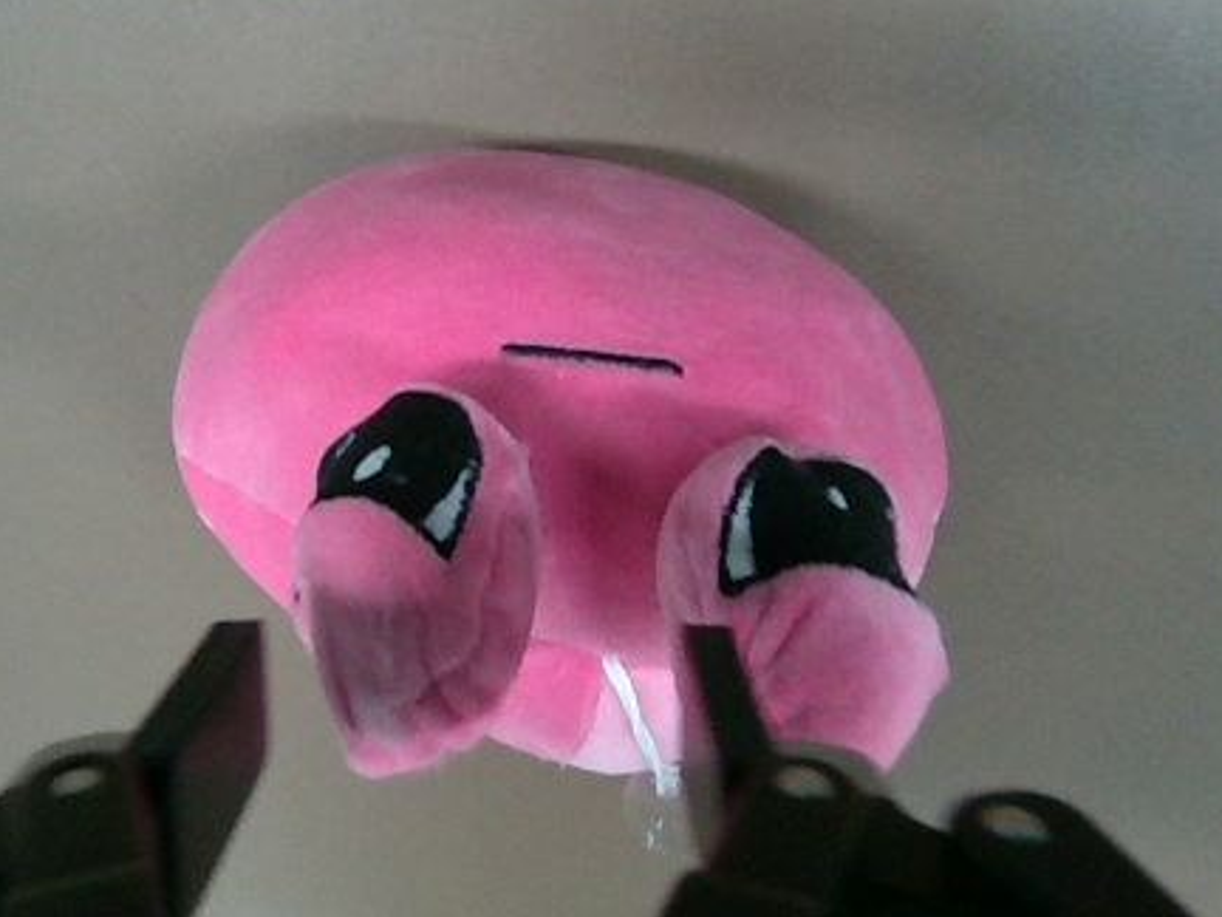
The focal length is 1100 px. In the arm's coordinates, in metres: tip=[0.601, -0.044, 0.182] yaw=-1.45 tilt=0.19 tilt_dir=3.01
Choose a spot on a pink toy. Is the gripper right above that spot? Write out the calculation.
Pink toy: pixel (558, 459)
Where the gripper would land: (469, 715)
Offset right in the picture ≈ 0.013 m
Offset up in the picture ≈ 0.024 m
Picture right, in the arm's axes = (cos(yaw), sin(yaw)) = (cos(-1.45), sin(-1.45)) = (0.121, -0.993)
Picture up, in the arm's axes = (-sin(yaw), cos(yaw)) = (0.993, 0.121)
Move = offset right × picture right + offset up × picture up = 0.013 × (0.121, -0.993) + 0.024 × (0.993, 0.121) = (0.025, -0.010) m
Target = tip + move = (0.601, -0.044) + (0.025, -0.010) = (0.626, -0.054) m
Length of the move = √(0.025² + (-0.010)²) = 0.027 m
Lined up (within 0.02 m)? 0.027 ≥ 0.02, so no
